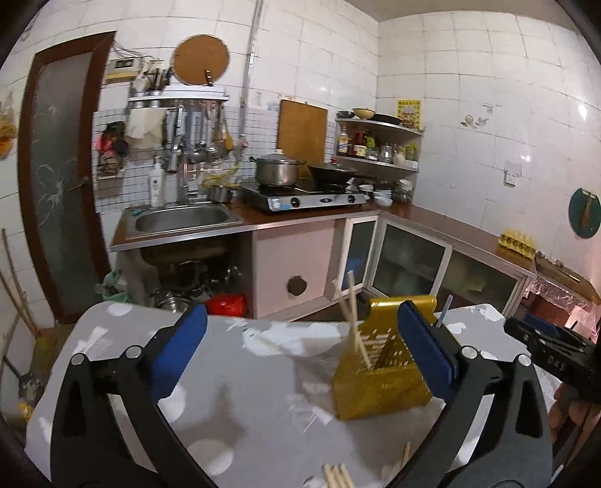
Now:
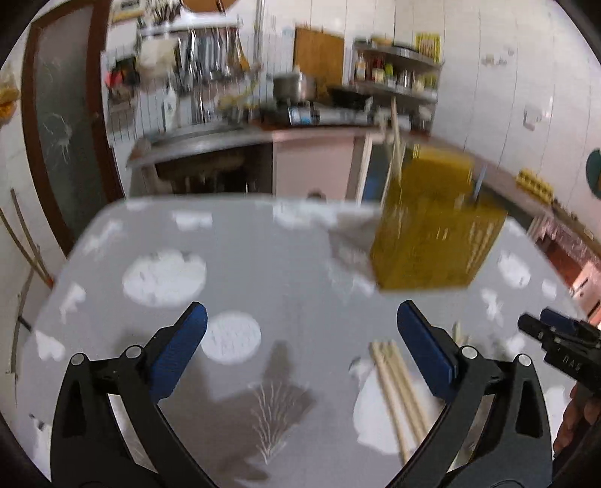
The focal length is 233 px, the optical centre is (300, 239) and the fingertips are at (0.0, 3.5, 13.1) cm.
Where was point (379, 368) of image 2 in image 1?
[329, 483]
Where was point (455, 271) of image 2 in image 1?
[412, 396]
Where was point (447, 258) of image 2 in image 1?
[405, 389]
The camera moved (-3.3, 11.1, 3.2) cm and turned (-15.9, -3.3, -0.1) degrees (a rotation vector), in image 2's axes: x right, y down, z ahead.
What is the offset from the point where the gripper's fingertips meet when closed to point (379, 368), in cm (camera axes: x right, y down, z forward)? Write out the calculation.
Match in image 1: (329, 483)
Lens distortion: large, but it has little effect on this depth
Without the rotation = (329, 483) rotated by (15.9, 3.3, 0.1) degrees = (335, 377)
Parallax in x = 335 - 379 = -44 px
Pixels from centre = 335 - 300 = 35 px
Depth = (focal length * move right - pixels from centre * move ahead) / parallax = (233 * (-3.3) - 35 * 3.2) / (-44) = (-768.9 - 112) / (-44) = -880.9 / (-44) = 20.0 cm
Right of the camera ~ 8.0 cm
Down from the camera ~ 13.1 cm
Offset = (right, down, depth) - fingertips = (8.0, 13.1, 20.0) - (0.0, 3.5, 13.1) = (8.0, 9.6, 6.9) cm
If I closed now, would that point be between the fingertips? no
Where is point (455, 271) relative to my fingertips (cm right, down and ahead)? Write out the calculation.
Match in image 1: (412, 396)
Lens distortion: too large to triangulate
Estimated depth ~ 25.4 cm
Right of the camera ~ 20.3 cm
Down from the camera ~ 4.2 cm
Offset = (right, down, depth) - fingertips = (20.3, 4.2, 25.4) - (0.0, 3.5, 13.1) = (20.3, 0.7, 12.3) cm
If I closed now, would that point be between the fingertips? no
